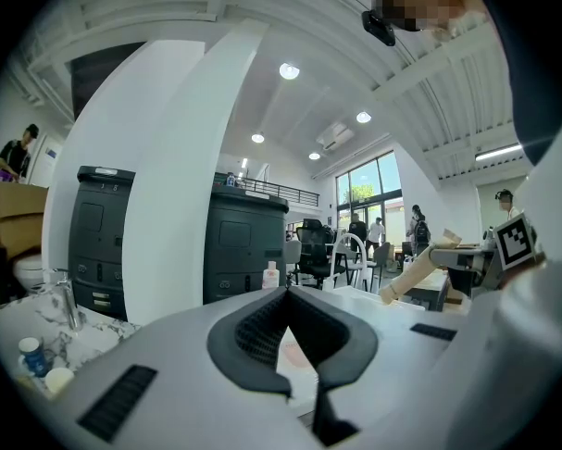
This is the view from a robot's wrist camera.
Operator: From where this photo was taken, how far away is the spot at pixel (284, 127) (cm)?
Robot: 499 centimetres
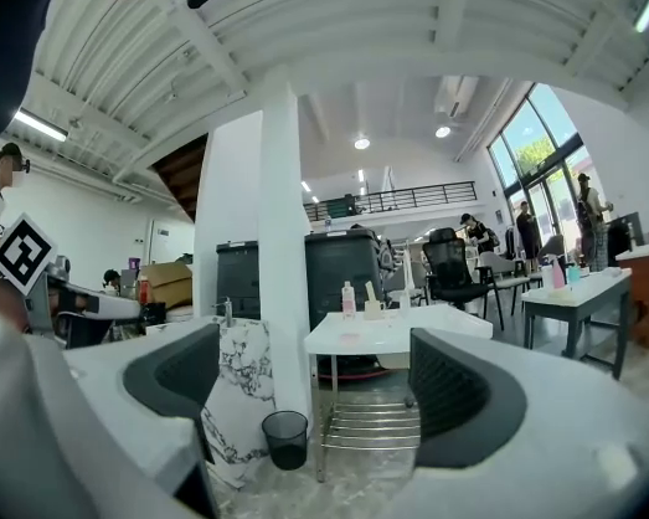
Operator: From where this photo was taken, how far away is the spot at pixel (391, 148) (cm)?
Robot: 568 centimetres
